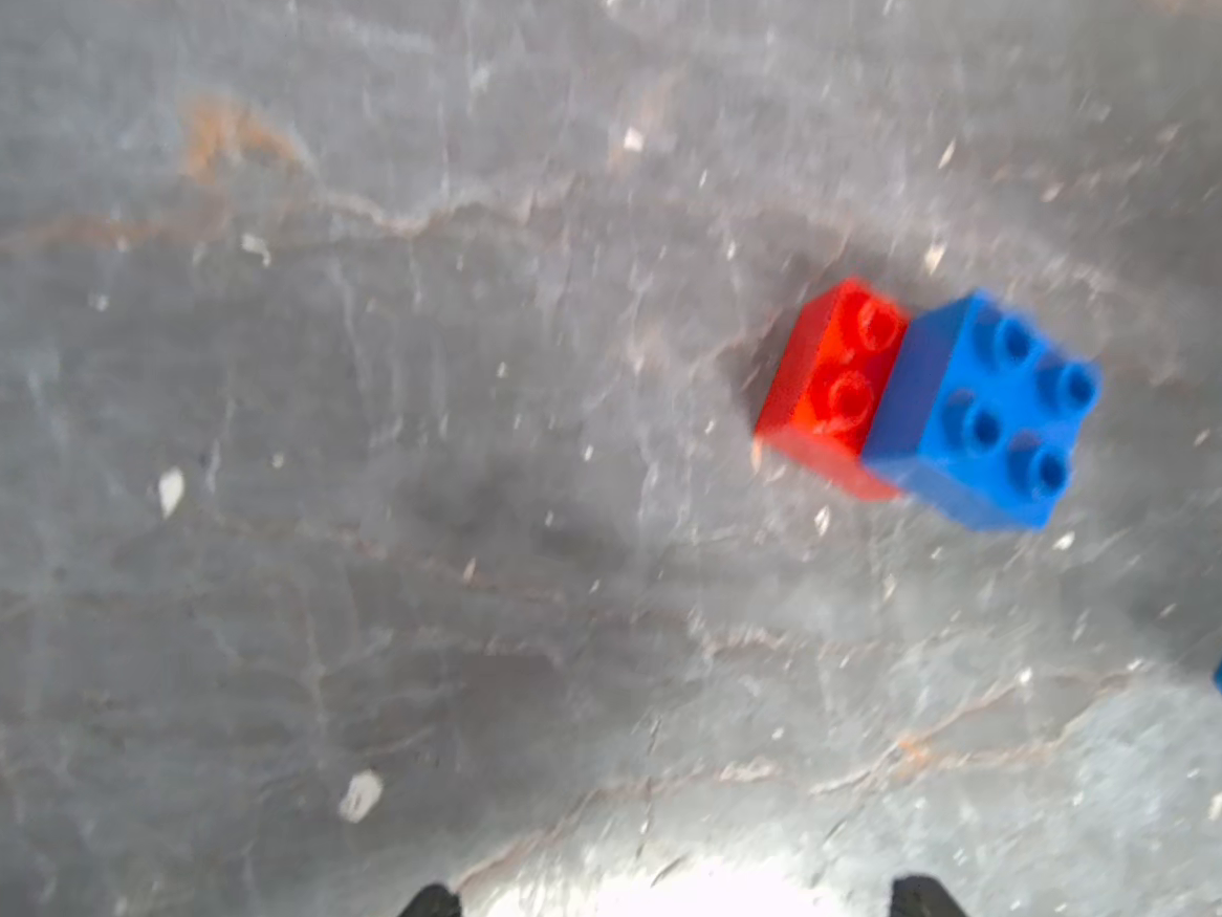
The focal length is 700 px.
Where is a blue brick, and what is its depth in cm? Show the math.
Position in the image: (988, 399)
Edges: (895, 364), (1071, 463)
Apparent span = √((1071 − 895)² + (463 − 364)²) = 202 px
Physical span ≈ 3.6 cm
Depth = focal length × physical span ÷ apparent span = 700 × 3.6 ÷ 202 = 12.5 cm
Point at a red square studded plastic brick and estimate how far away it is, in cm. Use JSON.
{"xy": [848, 333], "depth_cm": 13.8}
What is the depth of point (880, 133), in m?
0.167
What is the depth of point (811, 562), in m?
0.159
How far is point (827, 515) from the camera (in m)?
0.160
